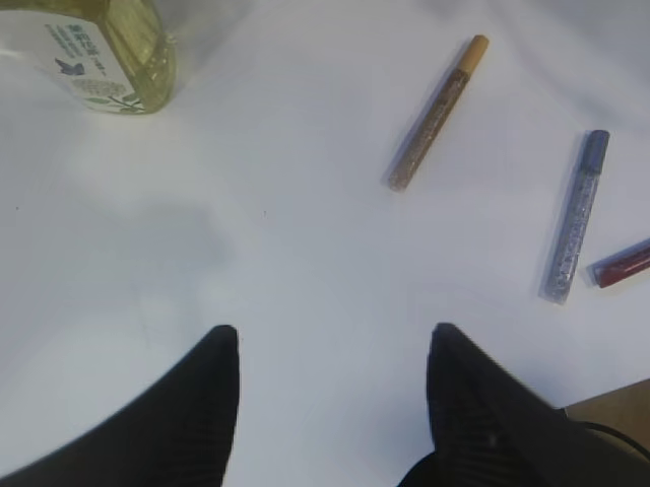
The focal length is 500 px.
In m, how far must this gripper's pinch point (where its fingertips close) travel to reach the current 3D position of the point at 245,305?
0.220

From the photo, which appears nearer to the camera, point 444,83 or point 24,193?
point 24,193

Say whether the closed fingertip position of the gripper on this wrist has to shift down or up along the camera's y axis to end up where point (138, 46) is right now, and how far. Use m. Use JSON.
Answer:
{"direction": "up", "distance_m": 0.129}

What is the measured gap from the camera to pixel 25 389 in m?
0.312

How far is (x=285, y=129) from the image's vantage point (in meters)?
0.351

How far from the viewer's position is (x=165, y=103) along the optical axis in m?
0.343

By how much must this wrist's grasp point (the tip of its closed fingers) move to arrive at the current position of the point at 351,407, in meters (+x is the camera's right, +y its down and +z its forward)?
(0.015, 0.088, 0.211)

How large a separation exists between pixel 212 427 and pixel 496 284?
0.961 feet

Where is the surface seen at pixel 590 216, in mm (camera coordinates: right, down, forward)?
(193, -7, 366)

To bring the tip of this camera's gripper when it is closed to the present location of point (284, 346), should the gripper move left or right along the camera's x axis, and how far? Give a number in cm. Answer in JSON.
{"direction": "left", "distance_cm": 2.9}

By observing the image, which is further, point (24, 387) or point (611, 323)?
point (611, 323)

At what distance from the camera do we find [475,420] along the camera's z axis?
0.287 ft

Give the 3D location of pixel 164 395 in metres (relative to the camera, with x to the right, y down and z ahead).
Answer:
(-0.027, 0.029, 0.085)

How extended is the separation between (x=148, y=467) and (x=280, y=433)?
11.01 inches

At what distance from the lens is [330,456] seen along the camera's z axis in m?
0.327

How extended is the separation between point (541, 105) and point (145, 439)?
374 millimetres

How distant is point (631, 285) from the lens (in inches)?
14.29

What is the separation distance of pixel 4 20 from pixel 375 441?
0.311 meters

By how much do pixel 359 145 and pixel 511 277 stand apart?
0.467ft

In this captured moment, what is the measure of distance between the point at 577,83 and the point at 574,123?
31mm

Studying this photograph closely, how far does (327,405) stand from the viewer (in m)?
0.330

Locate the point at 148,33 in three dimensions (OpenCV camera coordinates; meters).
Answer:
(-0.098, -0.107, 0.280)

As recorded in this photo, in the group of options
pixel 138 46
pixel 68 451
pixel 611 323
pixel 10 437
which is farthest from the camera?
pixel 611 323

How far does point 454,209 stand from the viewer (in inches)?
14.01

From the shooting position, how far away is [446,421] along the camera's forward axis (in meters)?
0.105

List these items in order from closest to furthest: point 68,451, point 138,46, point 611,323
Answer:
1. point 68,451
2. point 138,46
3. point 611,323

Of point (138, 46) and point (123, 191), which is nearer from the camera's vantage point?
point (138, 46)
